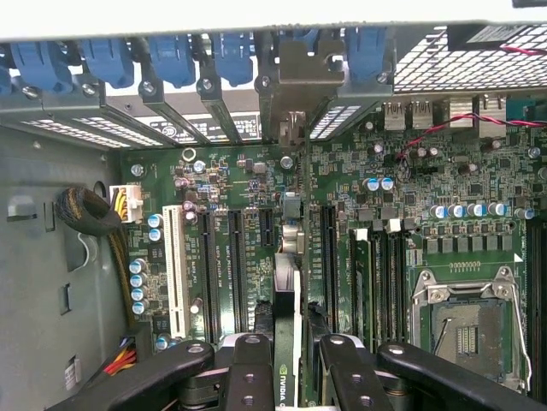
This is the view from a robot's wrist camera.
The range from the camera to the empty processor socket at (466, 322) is 0.232 m.
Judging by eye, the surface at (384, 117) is 0.217 m from the camera.
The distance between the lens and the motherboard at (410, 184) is 0.228 m.
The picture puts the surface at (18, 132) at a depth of 0.141 m.
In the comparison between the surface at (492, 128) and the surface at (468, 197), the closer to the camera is the surface at (492, 128).
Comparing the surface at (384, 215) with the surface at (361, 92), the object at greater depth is the surface at (384, 215).
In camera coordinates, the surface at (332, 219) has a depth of 0.227 m.
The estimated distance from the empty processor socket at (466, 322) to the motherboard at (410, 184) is 0.104 m.
